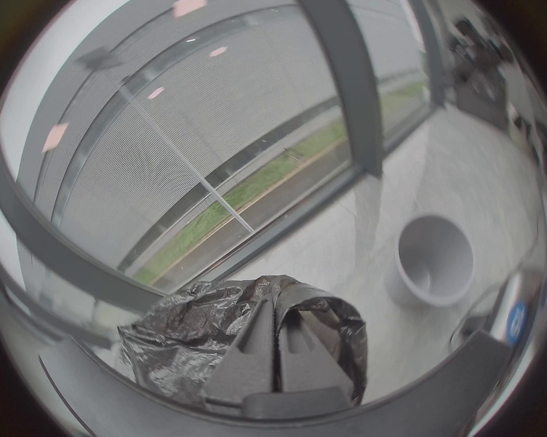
how far away is the surface at (180, 244) from the camera in this shot
In cm, please. Leave out the unit.
56

whether the surface at (370, 280) is farther from the viewer than the surface at (330, 271)
No

Estimate the distance from the camera to the surface at (159, 288). In cm, please. Leave out the unit.
62

From this vantage point, how far off is the surface at (318, 193) (cm)? Leave out the unit.
73

The surface at (190, 102) — depth (cm)? Leave out the unit.
32

